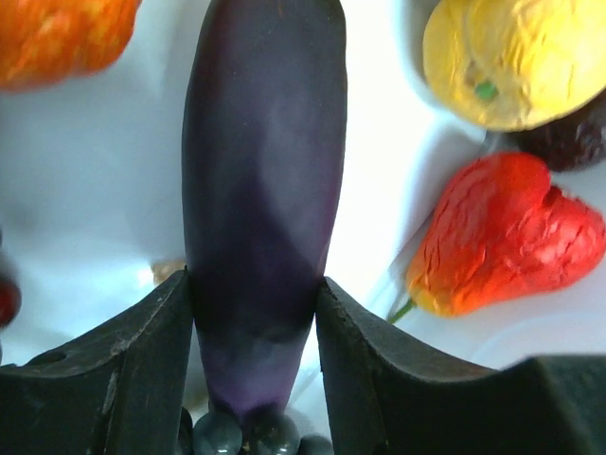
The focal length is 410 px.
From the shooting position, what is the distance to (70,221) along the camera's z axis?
137 mm

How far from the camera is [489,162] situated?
16.6 cm

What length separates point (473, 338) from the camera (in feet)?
0.636

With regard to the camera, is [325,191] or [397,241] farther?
[397,241]

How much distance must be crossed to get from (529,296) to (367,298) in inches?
2.68

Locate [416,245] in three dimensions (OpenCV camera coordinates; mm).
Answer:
(52, 8, 199)

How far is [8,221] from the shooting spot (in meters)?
0.129

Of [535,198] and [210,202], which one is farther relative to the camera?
[535,198]

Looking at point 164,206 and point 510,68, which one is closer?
point 510,68

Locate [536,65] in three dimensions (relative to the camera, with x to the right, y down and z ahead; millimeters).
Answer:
(66, -46, 124)

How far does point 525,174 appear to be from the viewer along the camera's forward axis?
6.16 inches

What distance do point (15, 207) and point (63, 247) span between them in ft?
0.069

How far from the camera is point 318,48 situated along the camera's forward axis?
102mm

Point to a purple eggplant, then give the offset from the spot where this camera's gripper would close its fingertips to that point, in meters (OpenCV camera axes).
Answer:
(263, 171), offset (0.007, -0.035, -0.041)

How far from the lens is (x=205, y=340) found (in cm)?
14.1

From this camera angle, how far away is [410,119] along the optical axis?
0.173m

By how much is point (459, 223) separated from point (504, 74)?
0.060 meters

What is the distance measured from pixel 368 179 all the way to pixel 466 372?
11.8 cm

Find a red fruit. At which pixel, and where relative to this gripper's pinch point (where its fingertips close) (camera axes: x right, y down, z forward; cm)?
(509, 238), offset (9.2, -1.6, 0.7)
